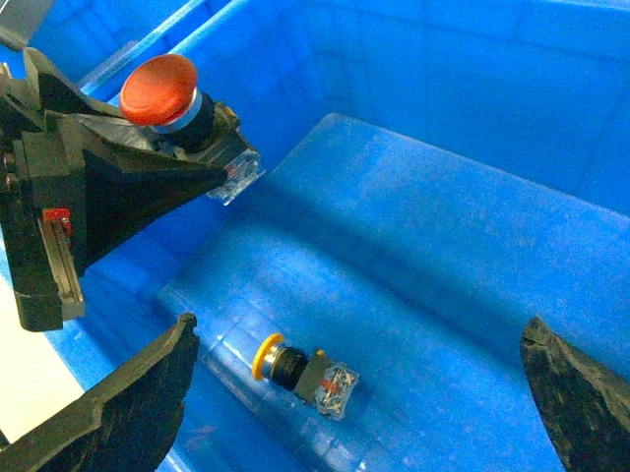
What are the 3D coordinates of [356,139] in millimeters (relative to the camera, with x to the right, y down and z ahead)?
(40, -115, 427)

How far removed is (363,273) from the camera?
34.9 cm

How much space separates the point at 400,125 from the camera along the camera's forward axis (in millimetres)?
401

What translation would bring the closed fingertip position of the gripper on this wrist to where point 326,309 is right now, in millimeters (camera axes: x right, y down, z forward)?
(-4, 34, 239)

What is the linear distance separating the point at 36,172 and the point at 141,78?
0.228ft

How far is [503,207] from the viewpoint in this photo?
34.2 cm

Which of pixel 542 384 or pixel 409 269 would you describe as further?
pixel 409 269

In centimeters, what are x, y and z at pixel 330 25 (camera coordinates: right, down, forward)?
(0.9, -20.0, 35.4)

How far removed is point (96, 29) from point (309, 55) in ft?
1.542

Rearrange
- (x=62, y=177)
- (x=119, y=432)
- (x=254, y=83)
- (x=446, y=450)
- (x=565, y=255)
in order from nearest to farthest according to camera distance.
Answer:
(x=119, y=432), (x=62, y=177), (x=446, y=450), (x=565, y=255), (x=254, y=83)

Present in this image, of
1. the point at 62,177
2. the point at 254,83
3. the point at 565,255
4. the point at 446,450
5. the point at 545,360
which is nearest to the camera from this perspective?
the point at 545,360

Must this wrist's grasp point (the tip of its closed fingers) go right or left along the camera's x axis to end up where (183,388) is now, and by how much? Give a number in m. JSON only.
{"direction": "left", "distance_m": 0.041}

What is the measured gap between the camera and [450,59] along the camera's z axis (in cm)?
29.8

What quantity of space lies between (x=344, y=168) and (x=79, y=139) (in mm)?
301

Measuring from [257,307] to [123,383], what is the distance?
286 millimetres

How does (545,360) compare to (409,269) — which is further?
(409,269)

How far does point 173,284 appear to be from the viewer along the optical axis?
15.33 inches

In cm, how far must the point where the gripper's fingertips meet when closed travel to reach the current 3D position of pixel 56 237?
10.6

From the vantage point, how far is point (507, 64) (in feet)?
0.890

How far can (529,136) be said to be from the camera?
30.9 centimetres

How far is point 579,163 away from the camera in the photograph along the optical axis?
0.298m

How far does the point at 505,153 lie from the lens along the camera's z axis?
1.116ft

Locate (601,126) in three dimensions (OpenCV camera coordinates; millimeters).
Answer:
(191, -80, 262)

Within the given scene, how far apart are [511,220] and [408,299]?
4.46 inches

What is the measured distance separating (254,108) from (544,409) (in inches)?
13.91

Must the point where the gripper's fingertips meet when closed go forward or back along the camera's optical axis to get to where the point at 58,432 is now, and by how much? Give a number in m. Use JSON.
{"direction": "back", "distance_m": 0.038}

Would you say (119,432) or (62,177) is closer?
(119,432)
